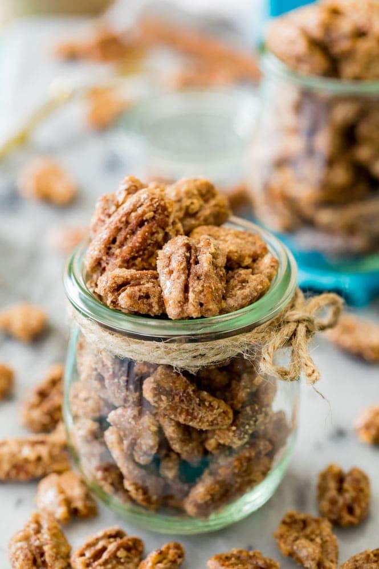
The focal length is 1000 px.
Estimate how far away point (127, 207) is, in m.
0.299
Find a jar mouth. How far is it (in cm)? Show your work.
Position in the image: (191, 325)
Endpoints: (77, 309), (294, 291)
Size in pixels = √((294 − 77)² + (309 − 291)²) = 218 px
Actual size ≈ 6.4 cm
Depth = focal length × actual size ÷ size in pixels = 1000 × 6.4 ÷ 218 = 29.4 cm
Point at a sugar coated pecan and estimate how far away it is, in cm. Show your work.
Position in the image: (132, 234)
Endpoints: (90, 272), (170, 202)
Size in pixels = √((170 − 90)² + (272 − 202)²) = 106 px
Actual size ≈ 3.2 cm
Depth = focal length × actual size ÷ size in pixels = 1000 × 3.2 ÷ 106 = 30.2 cm
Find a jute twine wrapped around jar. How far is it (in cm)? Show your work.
Position in the image: (228, 348)
Endpoints: (96, 348), (335, 322)
Size in pixels = √((335 − 96)² + (348 − 322)²) = 240 px
Actual size ≈ 7.1 cm
Depth = focal length × actual size ÷ size in pixels = 1000 × 7.1 ÷ 240 = 29.6 cm
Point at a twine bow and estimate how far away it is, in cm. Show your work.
Position in the image: (301, 335)
Endpoints: (277, 376), (325, 293)
Size in pixels = √((325 − 277)² + (376 − 293)²) = 96 px
Actual size ≈ 2.9 cm
Depth = focal length × actual size ÷ size in pixels = 1000 × 2.9 ÷ 96 = 30.2 cm
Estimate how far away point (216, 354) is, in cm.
29.0
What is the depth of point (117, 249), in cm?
29.8
